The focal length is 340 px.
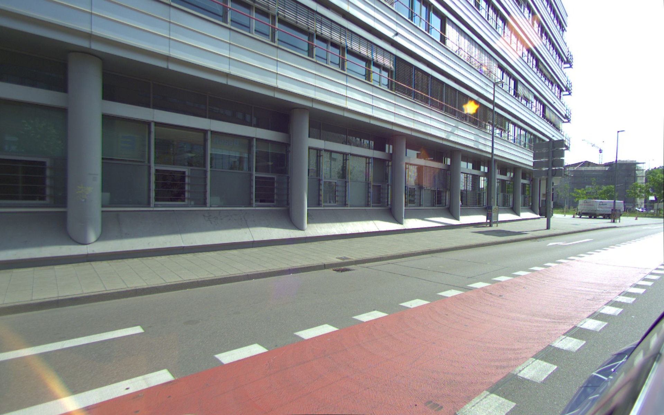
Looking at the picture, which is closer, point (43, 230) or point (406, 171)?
point (43, 230)

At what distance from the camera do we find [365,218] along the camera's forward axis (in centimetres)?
1419

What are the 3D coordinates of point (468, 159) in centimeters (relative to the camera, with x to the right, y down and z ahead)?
(924, -276, 2253)

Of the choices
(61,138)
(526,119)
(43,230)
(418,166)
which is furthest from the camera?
(526,119)

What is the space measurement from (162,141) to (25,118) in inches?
187

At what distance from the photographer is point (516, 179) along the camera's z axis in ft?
93.7

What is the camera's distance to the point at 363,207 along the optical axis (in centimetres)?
1457

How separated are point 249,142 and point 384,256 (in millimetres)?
5526

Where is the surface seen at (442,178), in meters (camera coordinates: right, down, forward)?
(6.56, -1.36, 19.67)

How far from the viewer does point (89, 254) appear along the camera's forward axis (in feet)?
24.0

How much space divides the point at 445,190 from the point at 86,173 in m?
17.9

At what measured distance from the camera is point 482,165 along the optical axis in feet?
79.2

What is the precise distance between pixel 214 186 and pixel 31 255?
4520 millimetres

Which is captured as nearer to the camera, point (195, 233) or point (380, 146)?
point (195, 233)

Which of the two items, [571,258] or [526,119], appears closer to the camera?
[571,258]

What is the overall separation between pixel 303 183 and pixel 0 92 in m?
7.48

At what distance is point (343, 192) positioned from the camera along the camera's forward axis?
14.1 metres

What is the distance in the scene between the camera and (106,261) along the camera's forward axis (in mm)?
7289

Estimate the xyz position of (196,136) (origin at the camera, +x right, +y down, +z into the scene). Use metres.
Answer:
(-4.15, -2.06, 10.89)

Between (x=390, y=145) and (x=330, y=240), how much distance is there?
649cm

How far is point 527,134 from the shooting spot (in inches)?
1106

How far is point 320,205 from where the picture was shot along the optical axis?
13075 millimetres

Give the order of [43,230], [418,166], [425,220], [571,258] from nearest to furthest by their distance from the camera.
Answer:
[43,230], [571,258], [425,220], [418,166]
